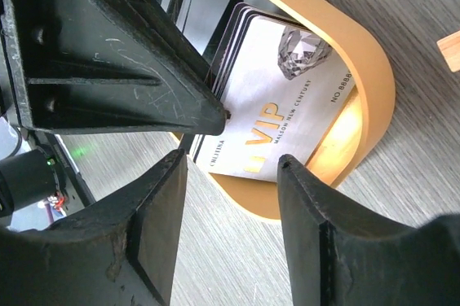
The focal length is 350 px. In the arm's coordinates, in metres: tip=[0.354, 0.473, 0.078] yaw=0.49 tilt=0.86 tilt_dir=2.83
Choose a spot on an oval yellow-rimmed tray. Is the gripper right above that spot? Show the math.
Oval yellow-rimmed tray: at (344, 29)
Where the gripper would land: (267, 139)
Offset right in the picture ~ 0.034 m
Offset up in the picture ~ 0.052 m
Picture right, in the arm's axes = (cos(yaw), sin(yaw)) = (cos(0.49), sin(0.49)) = (0.882, 0.471)
Picture up, in the arm's axes = (-sin(yaw), cos(yaw)) = (-0.471, 0.882)
Move = offset right * picture right + offset up * picture up = 0.034 * (0.882, 0.471) + 0.052 * (-0.471, 0.882) = (0.005, 0.062) m
Goal = tip + move = (0.354, 0.473) + (0.005, 0.062) = (0.359, 0.535) m
Distance to move = sqrt(0.005**2 + 0.062**2) = 0.062 m
Lined up (within 0.02 m)? 0.062 >= 0.02, so no
